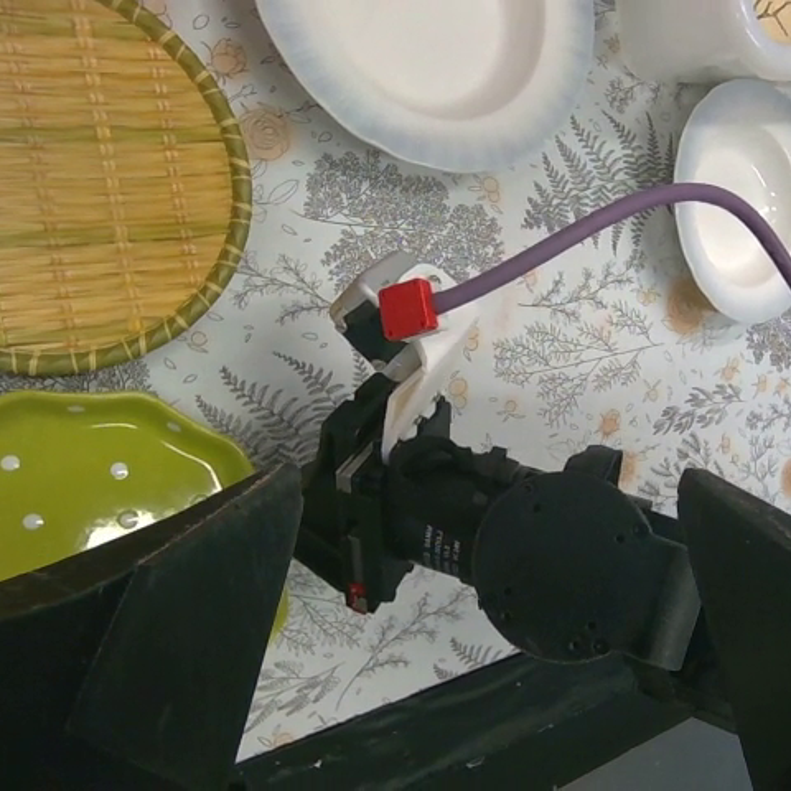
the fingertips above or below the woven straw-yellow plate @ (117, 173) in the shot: below
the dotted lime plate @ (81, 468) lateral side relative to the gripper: left
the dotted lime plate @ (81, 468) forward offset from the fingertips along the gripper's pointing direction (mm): 88
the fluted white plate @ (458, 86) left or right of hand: left
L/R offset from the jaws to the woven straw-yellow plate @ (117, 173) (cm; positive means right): -18
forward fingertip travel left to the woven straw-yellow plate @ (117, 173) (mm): 195
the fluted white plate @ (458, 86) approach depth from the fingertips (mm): 314
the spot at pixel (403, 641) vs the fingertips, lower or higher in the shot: lower
